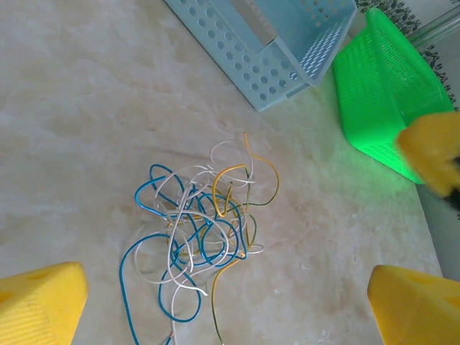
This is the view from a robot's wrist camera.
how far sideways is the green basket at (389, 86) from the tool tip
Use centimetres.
Right: 22.4 cm.

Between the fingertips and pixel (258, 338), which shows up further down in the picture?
Pixel (258, 338).

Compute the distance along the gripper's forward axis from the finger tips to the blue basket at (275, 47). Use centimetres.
23.2 cm.

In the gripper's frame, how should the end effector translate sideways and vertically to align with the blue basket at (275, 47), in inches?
Right: 1.8 in, then up: 2.5 in.

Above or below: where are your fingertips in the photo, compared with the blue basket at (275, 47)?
Below.

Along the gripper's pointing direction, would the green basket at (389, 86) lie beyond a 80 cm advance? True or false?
False.

